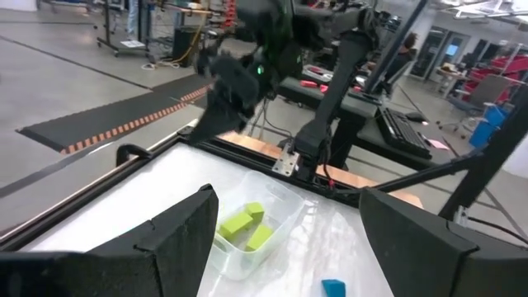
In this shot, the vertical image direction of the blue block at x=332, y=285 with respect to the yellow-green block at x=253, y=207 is down.
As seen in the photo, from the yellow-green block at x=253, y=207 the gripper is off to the right.
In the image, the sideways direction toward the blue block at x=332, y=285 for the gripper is right.
